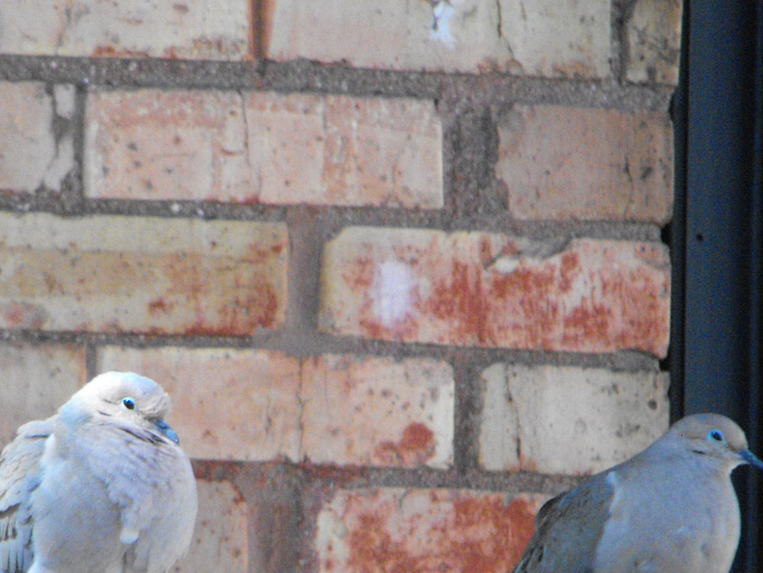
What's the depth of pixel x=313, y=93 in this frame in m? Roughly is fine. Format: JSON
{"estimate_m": 1.3}
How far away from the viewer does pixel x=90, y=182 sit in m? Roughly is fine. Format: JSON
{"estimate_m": 1.3}
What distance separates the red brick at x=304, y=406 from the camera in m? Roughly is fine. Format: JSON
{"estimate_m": 1.3}
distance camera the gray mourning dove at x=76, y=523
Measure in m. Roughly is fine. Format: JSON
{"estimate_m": 1.2}
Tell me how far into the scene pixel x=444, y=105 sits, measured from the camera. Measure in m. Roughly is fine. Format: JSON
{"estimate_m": 1.3}
